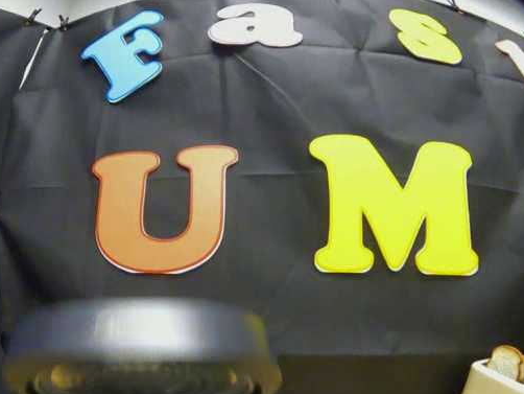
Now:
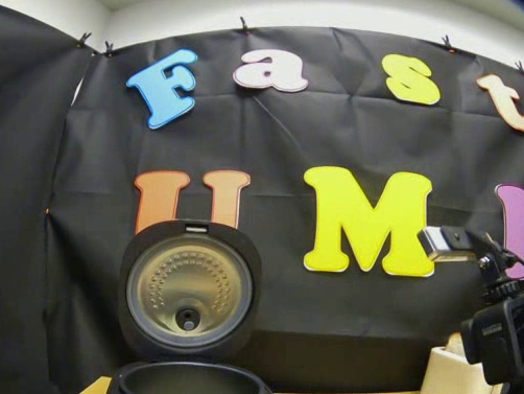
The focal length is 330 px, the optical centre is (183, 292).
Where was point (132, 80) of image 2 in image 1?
[87, 51]
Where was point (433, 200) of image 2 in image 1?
[473, 177]
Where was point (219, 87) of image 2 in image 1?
[192, 47]
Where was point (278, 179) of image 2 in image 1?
[274, 152]
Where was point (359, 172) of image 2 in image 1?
[380, 142]
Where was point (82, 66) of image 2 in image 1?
[33, 44]
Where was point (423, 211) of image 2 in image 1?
[463, 191]
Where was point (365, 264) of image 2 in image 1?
[395, 262]
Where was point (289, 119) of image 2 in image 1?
[283, 78]
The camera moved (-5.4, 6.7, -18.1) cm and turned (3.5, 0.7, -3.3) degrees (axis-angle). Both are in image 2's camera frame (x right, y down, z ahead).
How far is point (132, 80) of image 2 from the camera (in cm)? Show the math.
Same point in image 1: (87, 51)
Lens distortion: too large to triangulate
Depth by eye ≈ 88.2 cm
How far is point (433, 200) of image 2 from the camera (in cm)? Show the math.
Same point in image 1: (473, 177)
Lens distortion: too large to triangulate
Depth by eye ≈ 60.2 cm
